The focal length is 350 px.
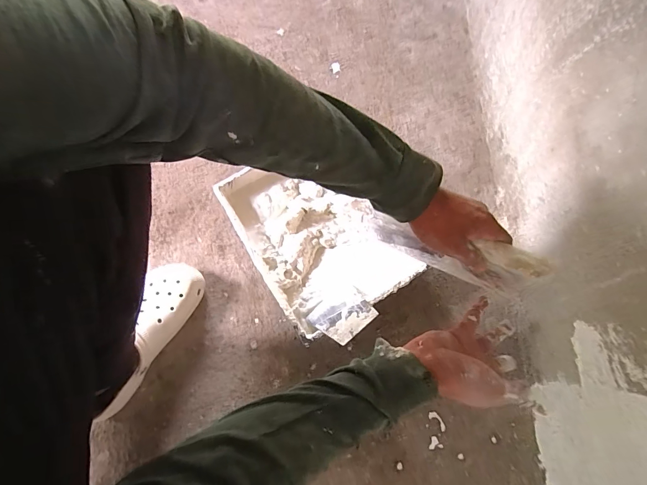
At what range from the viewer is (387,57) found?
82.2cm

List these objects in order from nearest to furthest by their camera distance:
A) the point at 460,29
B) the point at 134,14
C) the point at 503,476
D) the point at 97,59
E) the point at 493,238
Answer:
the point at 97,59, the point at 134,14, the point at 493,238, the point at 503,476, the point at 460,29

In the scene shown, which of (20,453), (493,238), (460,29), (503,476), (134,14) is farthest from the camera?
(460,29)

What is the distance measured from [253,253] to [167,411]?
11.92 inches

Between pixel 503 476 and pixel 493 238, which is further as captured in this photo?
pixel 503 476

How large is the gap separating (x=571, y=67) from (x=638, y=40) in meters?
0.108

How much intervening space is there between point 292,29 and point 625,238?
803 mm

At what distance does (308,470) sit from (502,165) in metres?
0.640

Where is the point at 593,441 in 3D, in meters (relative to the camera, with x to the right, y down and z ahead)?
(0.346, 0.255, 0.445)

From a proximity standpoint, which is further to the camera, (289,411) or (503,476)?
(503,476)

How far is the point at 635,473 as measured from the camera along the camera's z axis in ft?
1.282

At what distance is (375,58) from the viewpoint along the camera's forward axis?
2.696ft

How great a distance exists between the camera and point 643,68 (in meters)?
0.386

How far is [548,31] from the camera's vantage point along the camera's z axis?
0.556 metres

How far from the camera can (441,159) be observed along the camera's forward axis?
0.733 m

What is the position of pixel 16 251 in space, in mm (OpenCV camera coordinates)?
(-202, 6, 229)

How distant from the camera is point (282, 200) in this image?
26.16 inches

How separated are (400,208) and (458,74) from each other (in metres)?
0.609

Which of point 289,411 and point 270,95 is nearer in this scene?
point 270,95

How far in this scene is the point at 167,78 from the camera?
0.232 metres

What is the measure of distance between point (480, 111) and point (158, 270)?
73.0 cm

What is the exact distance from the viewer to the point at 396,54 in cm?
82.6

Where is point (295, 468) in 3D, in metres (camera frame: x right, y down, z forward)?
(-0.025, 0.204, 0.314)
